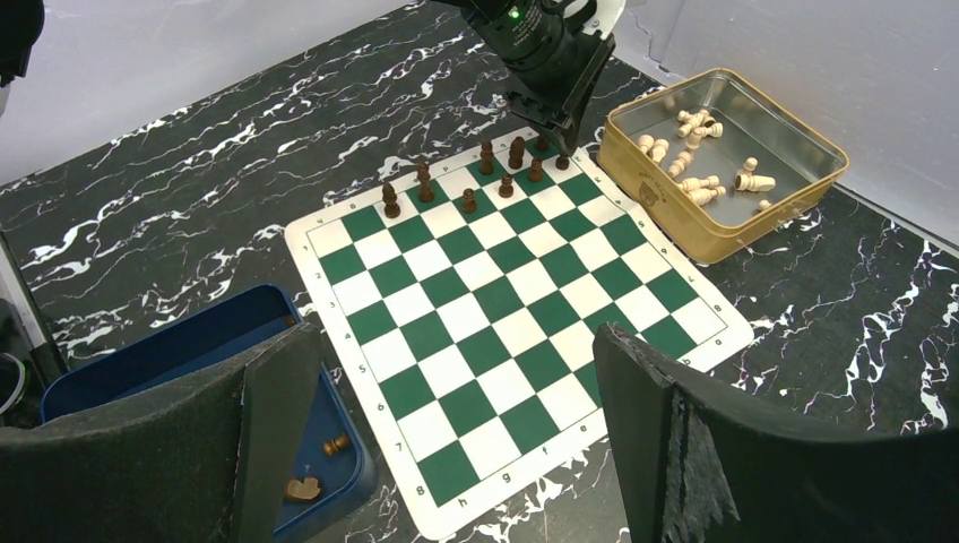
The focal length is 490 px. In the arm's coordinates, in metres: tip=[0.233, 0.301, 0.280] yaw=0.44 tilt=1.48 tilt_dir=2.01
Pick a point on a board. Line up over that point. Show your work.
Board: pixel (464, 299)
Spot straight below the gripper: (475, 501)
Offset right in the image ≈ -0.009 m
Offset up in the image ≈ 0.172 m
Image right, in the arm's axes = (cos(yaw), sin(yaw)) = (cos(0.44), sin(0.44)) = (0.905, 0.426)
Image up, in the arm's axes = (-sin(yaw), cos(yaw)) = (-0.426, 0.905)
Move = offset right × image right + offset up × image up = -0.009 × (0.905, 0.426) + 0.172 × (-0.426, 0.905) = (-0.081, 0.152) m
Target = tip + move = (0.233, 0.301) + (-0.081, 0.152) = (0.152, 0.453) m
Length of the move = √((-0.081)² + 0.152²) = 0.172 m
Lined up to begin with (within 0.02 m)? 0.172 ≥ 0.02, so no
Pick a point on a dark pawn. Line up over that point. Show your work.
Dark pawn: pixel (508, 178)
Spot straight below the gripper: (475, 501)
Offset right in the image ≈ 0.038 m
Offset up in the image ≈ 0.301 m
Image right, in the arm's axes = (cos(yaw), sin(yaw)) = (cos(0.44), sin(0.44)) = (0.905, 0.426)
Image up, in the arm's axes = (-sin(yaw), cos(yaw)) = (-0.426, 0.905)
Move = offset right × image right + offset up × image up = 0.038 × (0.905, 0.426) + 0.301 × (-0.426, 0.905) = (-0.094, 0.289) m
Target = tip + move = (0.233, 0.301) + (-0.094, 0.289) = (0.139, 0.590) m
Length of the move = √((-0.094)² + 0.289²) = 0.304 m
Lined up to begin with (within 0.02 m)? 0.304 ≥ 0.02, so no
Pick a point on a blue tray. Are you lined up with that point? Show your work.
Blue tray: pixel (231, 327)
Spot straight below the gripper: (475, 501)
Offset right in the image ≈ -0.207 m
Offset up in the image ≈ 0.135 m
Image right, in the arm's axes = (cos(yaw), sin(yaw)) = (cos(0.44), sin(0.44)) = (0.905, 0.426)
Image up, in the arm's axes = (-sin(yaw), cos(yaw)) = (-0.426, 0.905)
Move = offset right × image right + offset up × image up = -0.207 × (0.905, 0.426) + 0.135 × (-0.426, 0.905) = (-0.245, 0.034) m
Target = tip + move = (0.233, 0.301) + (-0.245, 0.034) = (-0.012, 0.335) m
Length of the move = √((-0.245)² + 0.034²) = 0.247 m
Lined up (within 0.02 m)? 0.247 ≥ 0.02, so no
